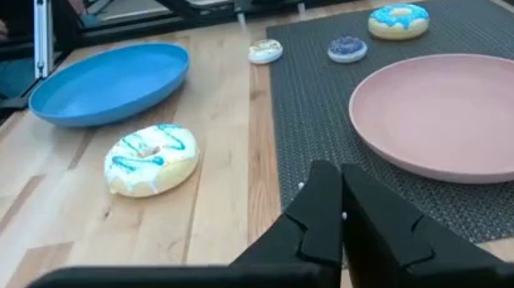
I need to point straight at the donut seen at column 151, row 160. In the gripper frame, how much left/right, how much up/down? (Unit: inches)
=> Left by 5.4 inches / down by 4.3 inches
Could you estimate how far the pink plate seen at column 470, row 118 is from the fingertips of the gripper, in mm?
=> About 307 millimeters
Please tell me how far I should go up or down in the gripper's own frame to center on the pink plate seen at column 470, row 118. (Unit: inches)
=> Down by 3.4 inches
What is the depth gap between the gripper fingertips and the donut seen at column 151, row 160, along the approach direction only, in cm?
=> About 21.5 centimeters
